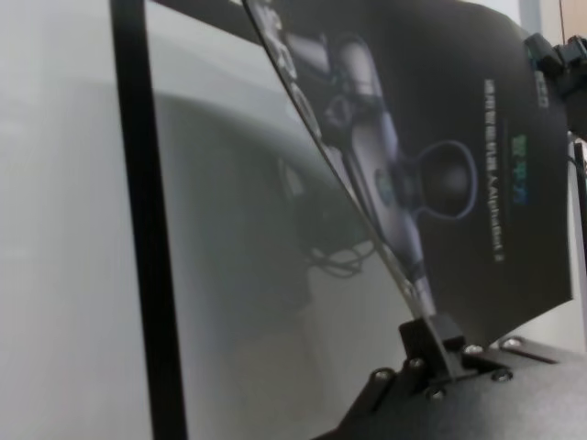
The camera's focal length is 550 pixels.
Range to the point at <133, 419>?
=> The camera is 33.2 cm from the point at <133, 419>.
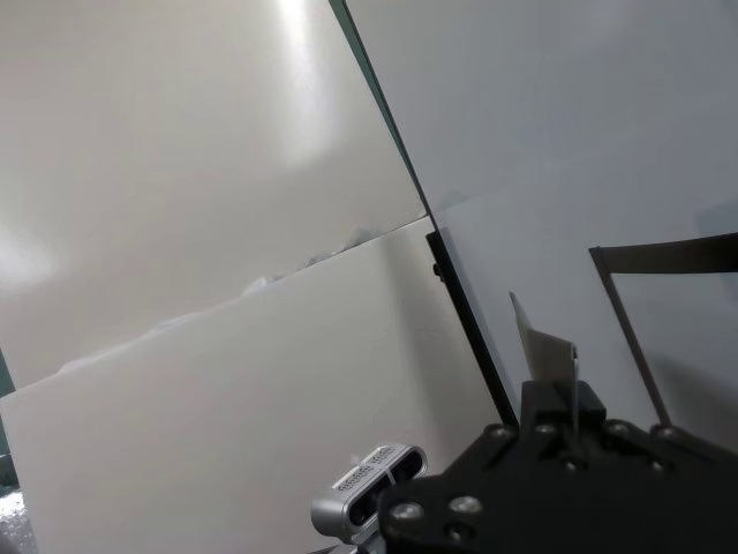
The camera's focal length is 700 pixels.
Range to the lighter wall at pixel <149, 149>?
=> The camera is 117.6 cm from the lighter wall at pixel <149, 149>.
